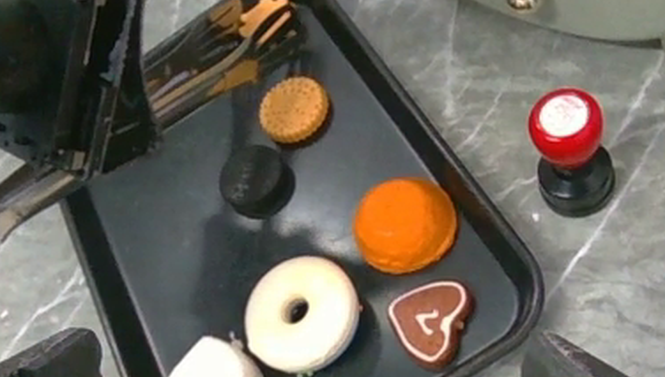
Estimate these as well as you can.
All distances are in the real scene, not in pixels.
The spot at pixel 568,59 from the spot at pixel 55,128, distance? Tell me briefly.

~30.3 cm

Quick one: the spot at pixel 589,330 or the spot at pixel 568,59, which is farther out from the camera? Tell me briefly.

The spot at pixel 568,59 lies farther out.

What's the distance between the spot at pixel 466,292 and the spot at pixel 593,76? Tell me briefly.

Looks like 15.7 cm.

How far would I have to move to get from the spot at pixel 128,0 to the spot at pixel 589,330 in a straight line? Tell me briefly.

It comes to 28.3 cm.

